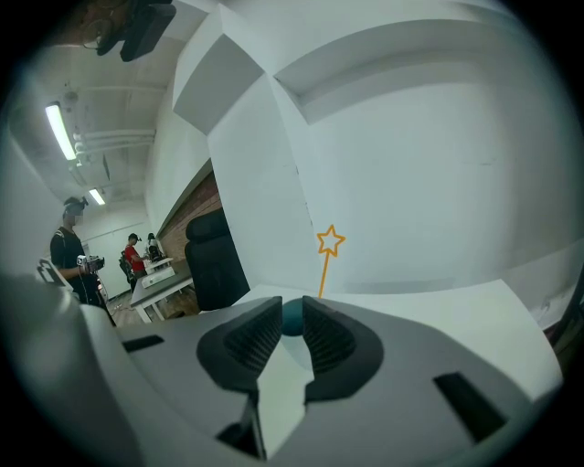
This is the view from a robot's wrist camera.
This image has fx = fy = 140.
Report the point-to-point distance between point (x=176, y=208) and the white wall at pixel (x=410, y=164). Answer in meters. Roughly is fine. Tell me briefly. Answer: Straight-line distance, point (x=176, y=208) to the white wall at pixel (x=410, y=164): 2.00m.
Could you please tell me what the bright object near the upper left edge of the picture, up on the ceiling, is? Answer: A ceiling light
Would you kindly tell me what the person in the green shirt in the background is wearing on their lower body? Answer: The shirt is red, not green
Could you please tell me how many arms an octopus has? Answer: An octopus has eight arms.
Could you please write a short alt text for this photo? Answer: A fisheye view past dark gripper fingers toward a white table and wall, with people standing in a room to the left.
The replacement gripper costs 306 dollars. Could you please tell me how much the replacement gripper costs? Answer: The replacement gripper costs 306 dollars.
closer to camera: the white wall at pixel (x=410, y=164) or point (x=228, y=236)? Answer in a sentence. Answer: Of the two, the white wall at pixel (x=410, y=164) and point (x=228, y=236), the one nearest the camera is the white wall at pixel (x=410, y=164).
